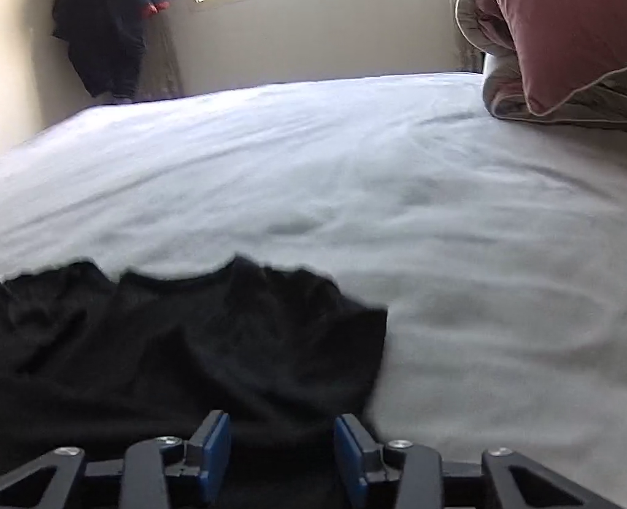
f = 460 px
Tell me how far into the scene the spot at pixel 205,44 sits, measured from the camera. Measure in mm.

It's about 2423mm away.

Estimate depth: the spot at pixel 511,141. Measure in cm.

Its depth is about 54.2cm.

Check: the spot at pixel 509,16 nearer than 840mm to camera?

Yes.

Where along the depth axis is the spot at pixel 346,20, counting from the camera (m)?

That's 2.167m.

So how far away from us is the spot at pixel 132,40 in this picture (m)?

Approximately 2.120m.

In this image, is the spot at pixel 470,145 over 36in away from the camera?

No.

